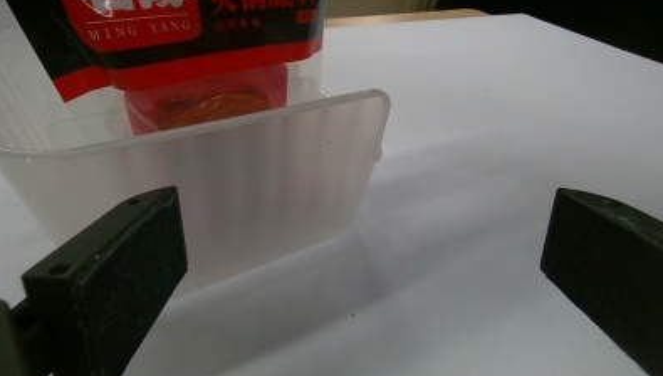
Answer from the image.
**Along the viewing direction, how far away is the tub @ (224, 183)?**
12.5 centimetres.

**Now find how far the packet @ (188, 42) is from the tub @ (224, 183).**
5.6 centimetres.

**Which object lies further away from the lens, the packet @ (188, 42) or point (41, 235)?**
Point (41, 235).

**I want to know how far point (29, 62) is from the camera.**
17.2 centimetres.

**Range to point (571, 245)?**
7.7 centimetres.

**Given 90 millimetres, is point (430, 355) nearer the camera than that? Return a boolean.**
False

